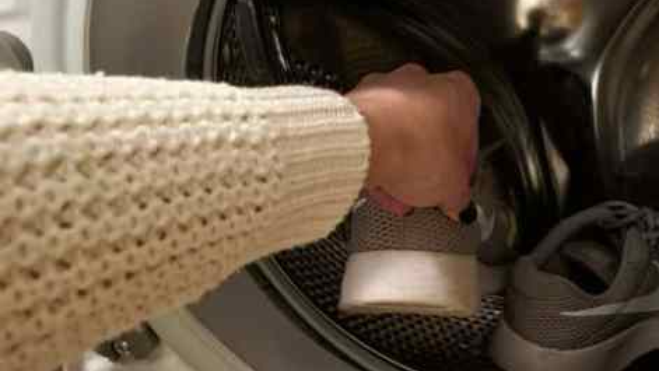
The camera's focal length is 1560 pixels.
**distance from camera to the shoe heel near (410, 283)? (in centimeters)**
100.7 centimetres

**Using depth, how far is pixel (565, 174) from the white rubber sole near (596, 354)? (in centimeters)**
21.9 centimetres

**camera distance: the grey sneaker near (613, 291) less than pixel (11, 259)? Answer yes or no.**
No

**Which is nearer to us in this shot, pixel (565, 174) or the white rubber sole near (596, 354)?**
The white rubber sole near (596, 354)

